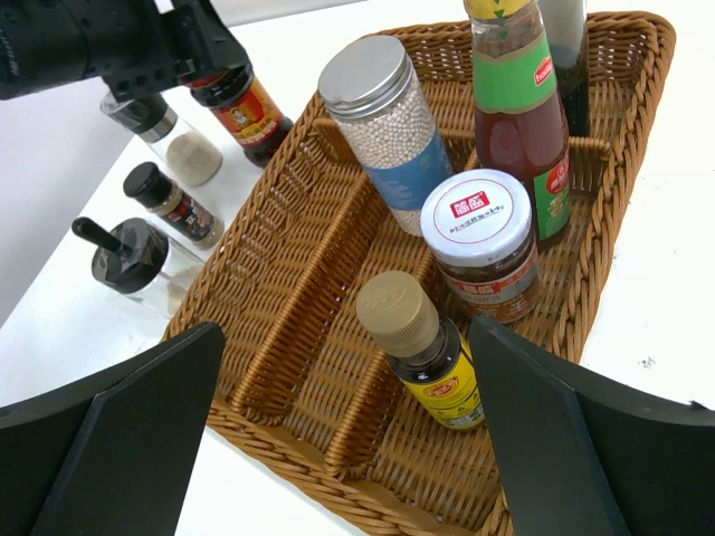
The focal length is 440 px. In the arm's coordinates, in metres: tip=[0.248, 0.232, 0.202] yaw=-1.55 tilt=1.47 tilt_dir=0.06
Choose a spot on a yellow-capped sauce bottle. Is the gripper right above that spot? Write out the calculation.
Yellow-capped sauce bottle: pixel (426, 346)
Where the gripper would land: (425, 401)
Offset right in the picture ≈ 0.016 m
Offset up in the picture ≈ 0.008 m
Picture right, in the arm's axes = (cos(yaw), sin(yaw)) = (cos(-1.55), sin(-1.55)) = (0.021, -1.000)
Picture up, in the arm's axes = (-sin(yaw), cos(yaw)) = (1.000, 0.021)
Move = offset right · picture right + offset up · picture up = 0.016 · (0.021, -1.000) + 0.008 · (1.000, 0.021) = (0.008, -0.016) m
Target = tip + move = (0.248, 0.232) + (0.008, -0.016) = (0.256, 0.216) m
Length of the move = √(0.008² + (-0.016)²) = 0.018 m
Lined up (within 0.02 m)? 0.018 < 0.02, so yes
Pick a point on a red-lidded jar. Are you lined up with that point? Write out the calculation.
Red-lidded jar: pixel (235, 95)
Where the gripper would land: (425, 401)
Offset right in the picture ≈ -0.150 m
Offset up in the picture ≈ 0.306 m
Picture right, in the arm's axes = (cos(yaw), sin(yaw)) = (cos(-1.55), sin(-1.55)) = (0.021, -1.000)
Picture up, in the arm's axes = (-sin(yaw), cos(yaw)) = (1.000, 0.021)
Move = offset right · picture right + offset up · picture up = -0.150 · (0.021, -1.000) + 0.306 · (1.000, 0.021) = (0.303, 0.156) m
Target = tip + move = (0.248, 0.232) + (0.303, 0.156) = (0.551, 0.388) m
Length of the move = √(0.303² + 0.156²) = 0.341 m
Lined up (within 0.02 m)? 0.341 ≥ 0.02, so no
